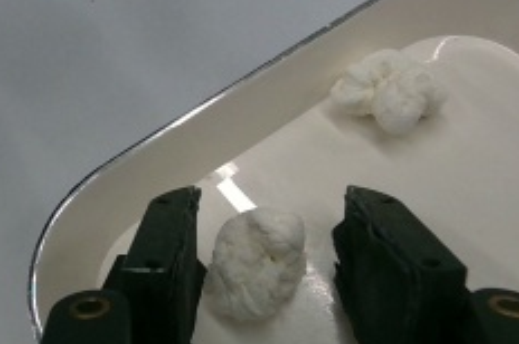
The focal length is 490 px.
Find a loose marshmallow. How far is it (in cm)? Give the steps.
Pixel: (256, 262)
Opposite edges: (256, 208), (256, 322)
Size in the image = 322 − 208 = 114 px
Actual size ≈ 2.5 cm
Distance = focal length × actual size / size in the image = 490 × 2.5 / 114 = 10.7 cm
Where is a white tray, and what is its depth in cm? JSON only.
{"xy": [126, 166], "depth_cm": 11.8}
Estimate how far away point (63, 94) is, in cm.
15.9
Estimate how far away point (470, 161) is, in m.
0.122
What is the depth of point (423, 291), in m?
0.066
